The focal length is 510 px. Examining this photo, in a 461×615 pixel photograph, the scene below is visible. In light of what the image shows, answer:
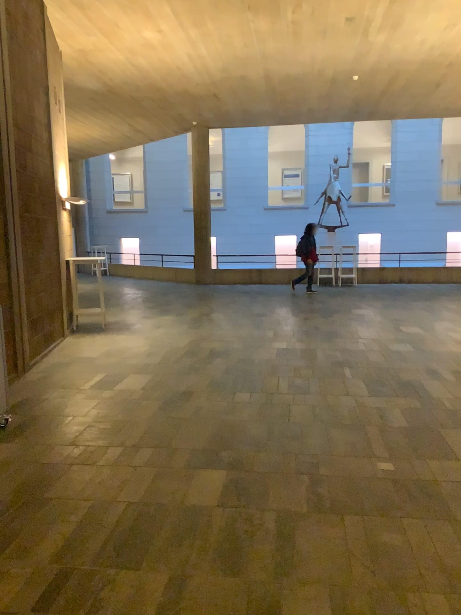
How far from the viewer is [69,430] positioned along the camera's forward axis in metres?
4.02

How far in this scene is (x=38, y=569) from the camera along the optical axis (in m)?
2.37

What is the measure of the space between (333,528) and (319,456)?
2.88 feet

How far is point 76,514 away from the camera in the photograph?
2824 millimetres

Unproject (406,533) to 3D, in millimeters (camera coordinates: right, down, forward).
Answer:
(902, 1189, 2607)

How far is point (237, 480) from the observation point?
3.20 m

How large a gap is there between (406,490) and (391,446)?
62 centimetres

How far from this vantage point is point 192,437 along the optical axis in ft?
12.7

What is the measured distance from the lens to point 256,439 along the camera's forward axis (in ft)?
12.6

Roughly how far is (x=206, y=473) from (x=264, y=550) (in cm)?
88

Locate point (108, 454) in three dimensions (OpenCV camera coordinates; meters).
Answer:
(-0.85, 1.08, 3.59)

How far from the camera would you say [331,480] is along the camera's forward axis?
317 cm

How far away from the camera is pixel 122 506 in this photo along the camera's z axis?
2.89 meters

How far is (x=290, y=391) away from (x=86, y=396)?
6.39 feet

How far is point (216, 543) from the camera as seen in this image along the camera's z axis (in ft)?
8.34

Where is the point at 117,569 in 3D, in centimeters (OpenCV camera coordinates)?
(-52, 124, 235)
